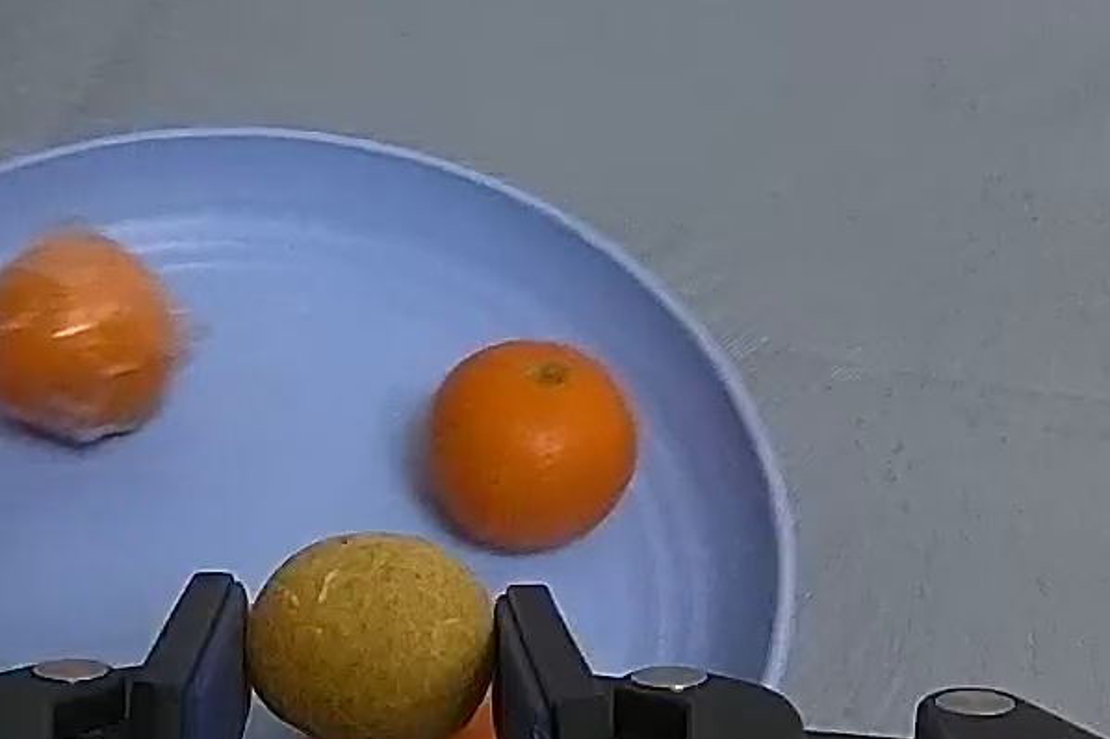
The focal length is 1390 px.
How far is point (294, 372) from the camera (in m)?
0.282
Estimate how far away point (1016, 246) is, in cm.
32.2
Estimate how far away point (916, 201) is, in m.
0.335
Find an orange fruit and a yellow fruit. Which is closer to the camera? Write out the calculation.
Orange fruit: pixel (526, 422), depth ≈ 24.7 cm
Yellow fruit: pixel (370, 632), depth ≈ 13.3 cm
Comparison: 13.3 < 24.7
Closer: yellow fruit
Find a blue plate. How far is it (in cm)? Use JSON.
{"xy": [329, 272], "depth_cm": 29.8}
